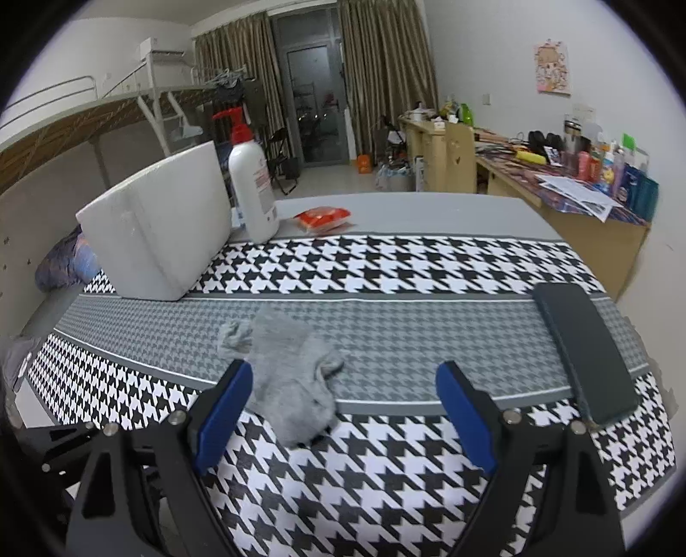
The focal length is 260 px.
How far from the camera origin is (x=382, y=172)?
234.5 centimetres

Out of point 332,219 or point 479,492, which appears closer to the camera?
point 479,492

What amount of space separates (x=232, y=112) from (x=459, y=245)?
34.2 centimetres

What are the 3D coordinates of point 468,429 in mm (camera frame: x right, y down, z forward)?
(45, 50, 78)

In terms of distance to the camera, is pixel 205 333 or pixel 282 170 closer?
pixel 205 333

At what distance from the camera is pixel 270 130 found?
3136mm

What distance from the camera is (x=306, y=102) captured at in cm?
304.5

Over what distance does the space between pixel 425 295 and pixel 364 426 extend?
0.139m

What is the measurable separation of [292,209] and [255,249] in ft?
0.446

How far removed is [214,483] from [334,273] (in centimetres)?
23.4

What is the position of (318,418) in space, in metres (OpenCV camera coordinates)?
(-0.016, 0.080, 0.152)

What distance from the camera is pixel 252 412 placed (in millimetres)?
170

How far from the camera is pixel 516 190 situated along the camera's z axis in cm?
56.3

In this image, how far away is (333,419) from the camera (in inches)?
6.41

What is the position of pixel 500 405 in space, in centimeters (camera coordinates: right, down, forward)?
(11.1, 8.1, 15.0)

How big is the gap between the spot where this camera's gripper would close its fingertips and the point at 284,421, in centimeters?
6.4

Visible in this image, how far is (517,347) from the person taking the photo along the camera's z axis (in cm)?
18.3

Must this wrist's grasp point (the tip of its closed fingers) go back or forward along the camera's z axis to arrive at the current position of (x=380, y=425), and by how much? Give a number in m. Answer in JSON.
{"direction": "forward", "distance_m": 0.027}

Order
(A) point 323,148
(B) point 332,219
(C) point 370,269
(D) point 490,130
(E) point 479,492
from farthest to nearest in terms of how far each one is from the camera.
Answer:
(A) point 323,148
(D) point 490,130
(B) point 332,219
(C) point 370,269
(E) point 479,492

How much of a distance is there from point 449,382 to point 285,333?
0.453ft

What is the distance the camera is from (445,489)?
0.115 metres

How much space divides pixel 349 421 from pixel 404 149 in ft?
10.136

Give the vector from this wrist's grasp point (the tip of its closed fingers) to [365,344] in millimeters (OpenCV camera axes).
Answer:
(16, 6, 81)

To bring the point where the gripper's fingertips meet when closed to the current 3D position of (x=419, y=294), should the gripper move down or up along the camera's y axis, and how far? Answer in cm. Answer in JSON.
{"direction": "up", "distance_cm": 3.4}

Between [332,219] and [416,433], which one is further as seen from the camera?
[332,219]

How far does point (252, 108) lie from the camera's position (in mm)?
2657

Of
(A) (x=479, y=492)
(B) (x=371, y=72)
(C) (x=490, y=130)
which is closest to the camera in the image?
(A) (x=479, y=492)
